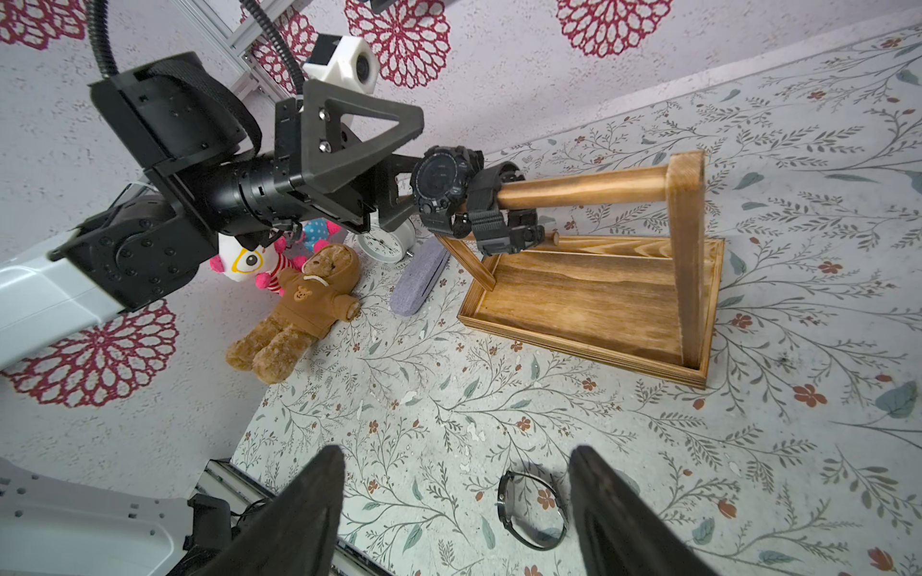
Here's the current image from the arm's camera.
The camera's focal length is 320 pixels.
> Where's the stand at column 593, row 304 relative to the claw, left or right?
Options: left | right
right
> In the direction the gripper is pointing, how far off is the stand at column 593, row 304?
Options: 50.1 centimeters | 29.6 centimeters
29.6 centimeters
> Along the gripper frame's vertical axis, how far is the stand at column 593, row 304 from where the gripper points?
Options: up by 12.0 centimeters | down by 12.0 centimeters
down by 12.0 centimeters
